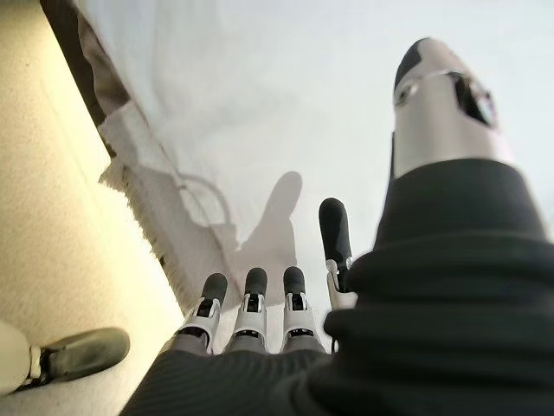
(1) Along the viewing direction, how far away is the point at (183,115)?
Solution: Approx. 225 mm
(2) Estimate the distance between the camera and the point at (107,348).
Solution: Approx. 377 mm
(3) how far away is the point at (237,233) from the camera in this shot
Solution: Approx. 219 mm
